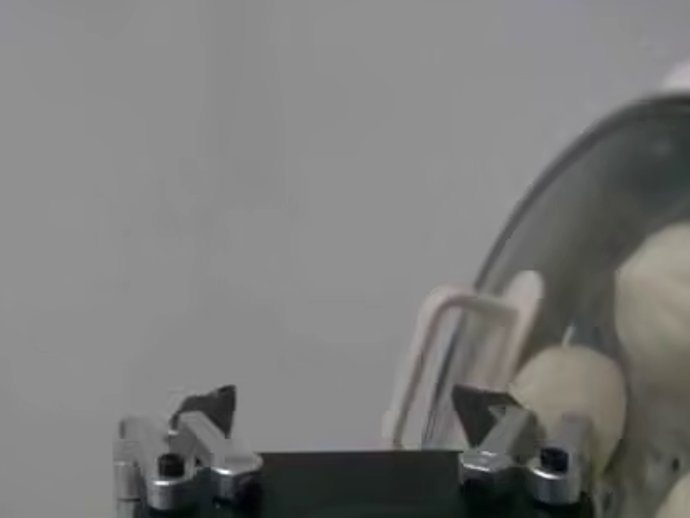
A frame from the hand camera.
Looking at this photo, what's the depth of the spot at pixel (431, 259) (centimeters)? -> Somewhere near 57.0 centimeters.
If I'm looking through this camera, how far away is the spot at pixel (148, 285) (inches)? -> The depth is 21.9 inches.
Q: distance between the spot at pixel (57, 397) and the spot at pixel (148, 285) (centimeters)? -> Just about 14.5 centimeters.
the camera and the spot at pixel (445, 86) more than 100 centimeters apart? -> no
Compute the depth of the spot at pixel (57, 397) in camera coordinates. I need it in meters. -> It's roughly 0.554 meters from the lens.
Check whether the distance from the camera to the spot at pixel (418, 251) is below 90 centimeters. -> yes
